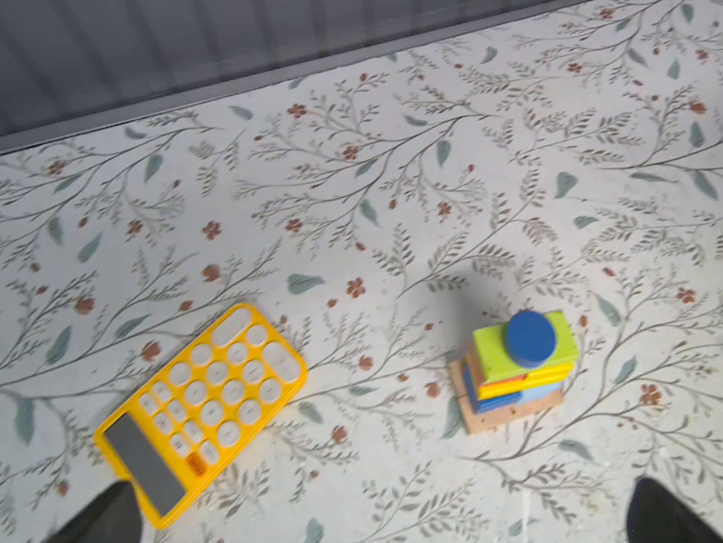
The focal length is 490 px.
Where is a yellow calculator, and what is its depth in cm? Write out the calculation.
Location: (214, 396)
Opposite edges: (160, 368), (238, 453)
Size in pixels = sqrt((238 - 160)^2 + (453 - 368)^2) = 115 px
True size: about 8.7 cm
Distance from the camera = focal length * true size / size in pixels = 490 * 8.7 / 115 = 37.1 cm
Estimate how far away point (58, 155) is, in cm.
48.8
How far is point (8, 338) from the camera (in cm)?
40.5
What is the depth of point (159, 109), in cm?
51.5
